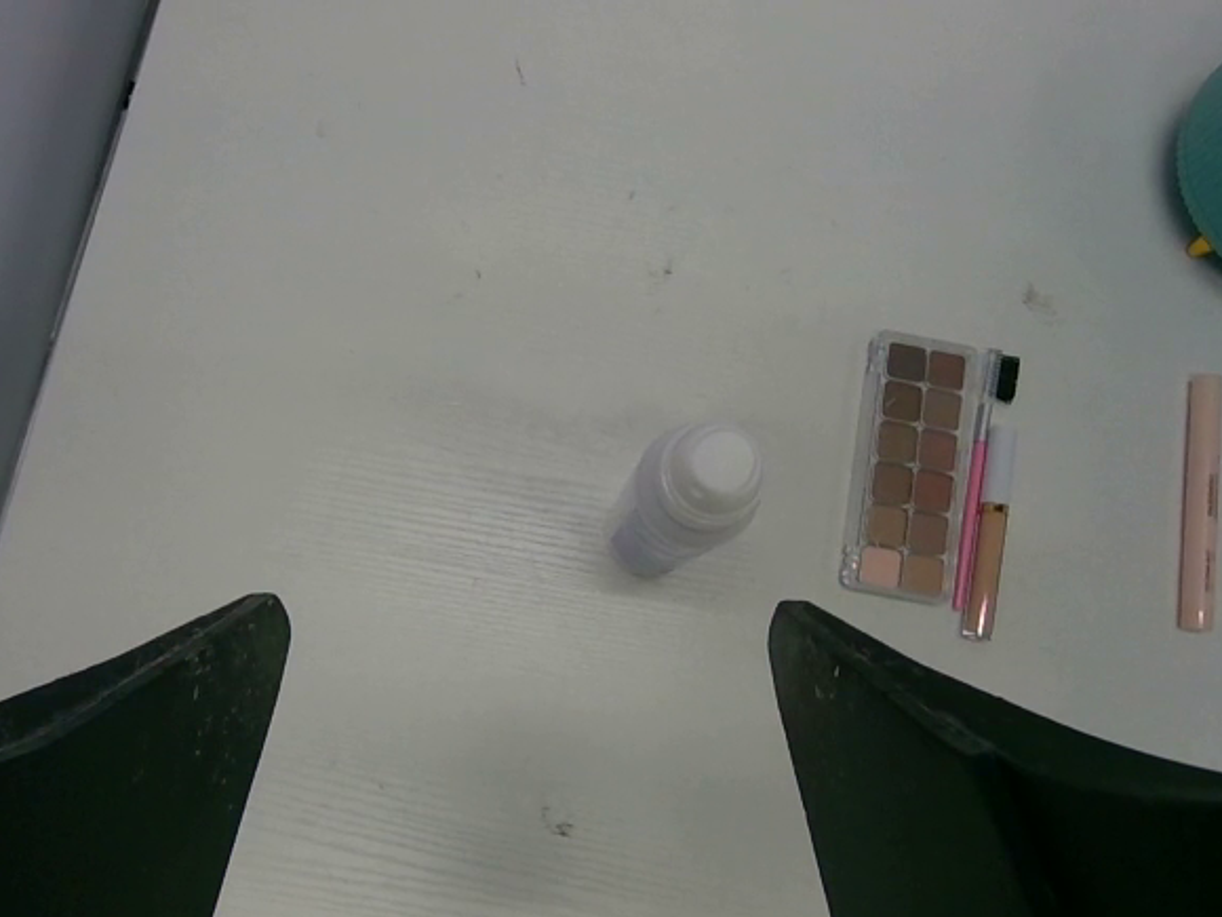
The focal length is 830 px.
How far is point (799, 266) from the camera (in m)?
0.420
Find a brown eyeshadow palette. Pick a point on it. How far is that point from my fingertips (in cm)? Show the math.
Where the fingertips would meet: pixel (527, 614), depth ≈ 14.9 cm
Brown eyeshadow palette: pixel (925, 391), depth ≈ 40.9 cm
Ahead = object depth − fingertip depth = 40.9 − 14.9 = 26.0 cm
Right of the fingertips ≈ 18.9 cm
Down from the fingertips ≈ -8.1 cm
Total distance = √(ahead² + right² + down²) = √(26.0² + 18.9² + (-8.1)²) = 33.1 cm
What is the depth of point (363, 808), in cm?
37.0
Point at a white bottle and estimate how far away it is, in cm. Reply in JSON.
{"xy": [690, 496], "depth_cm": 24.7}
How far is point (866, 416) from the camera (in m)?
0.408
